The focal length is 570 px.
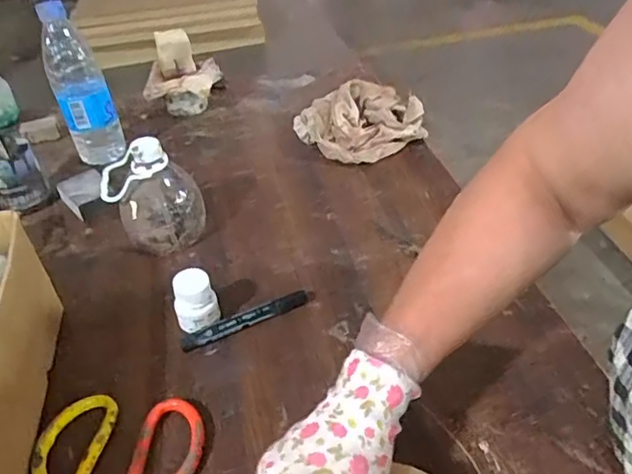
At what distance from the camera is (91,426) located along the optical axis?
47.0cm

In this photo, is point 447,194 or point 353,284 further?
point 447,194

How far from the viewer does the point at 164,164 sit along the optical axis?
59.8cm

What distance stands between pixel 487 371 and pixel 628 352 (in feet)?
0.717

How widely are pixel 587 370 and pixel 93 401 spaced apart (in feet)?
1.378

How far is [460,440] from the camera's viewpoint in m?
0.446

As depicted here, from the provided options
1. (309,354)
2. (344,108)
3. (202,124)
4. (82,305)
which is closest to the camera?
(309,354)

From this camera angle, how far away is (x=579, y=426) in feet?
1.469

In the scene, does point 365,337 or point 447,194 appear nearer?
point 365,337

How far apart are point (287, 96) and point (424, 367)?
0.609 m

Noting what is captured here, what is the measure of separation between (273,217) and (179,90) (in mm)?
296

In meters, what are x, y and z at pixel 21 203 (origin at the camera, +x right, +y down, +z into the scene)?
(-0.360, -0.041, 0.694)

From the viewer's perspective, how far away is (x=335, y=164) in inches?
29.96

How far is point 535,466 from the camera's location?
42.3 cm

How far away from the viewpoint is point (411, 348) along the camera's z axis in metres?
0.361

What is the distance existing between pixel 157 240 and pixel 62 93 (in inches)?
10.01

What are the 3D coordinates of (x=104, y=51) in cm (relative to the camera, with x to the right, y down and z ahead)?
(-59.2, -52.1, 159.2)

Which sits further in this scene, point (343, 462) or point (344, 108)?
point (344, 108)

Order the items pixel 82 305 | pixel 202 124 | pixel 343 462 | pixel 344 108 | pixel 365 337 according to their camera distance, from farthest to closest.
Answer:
pixel 202 124
pixel 344 108
pixel 82 305
pixel 365 337
pixel 343 462

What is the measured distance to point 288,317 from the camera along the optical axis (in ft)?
1.823

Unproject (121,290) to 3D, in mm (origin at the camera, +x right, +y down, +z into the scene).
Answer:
(-207, 57, 603)

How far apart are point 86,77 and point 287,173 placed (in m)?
0.289

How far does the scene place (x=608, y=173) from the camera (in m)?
0.321
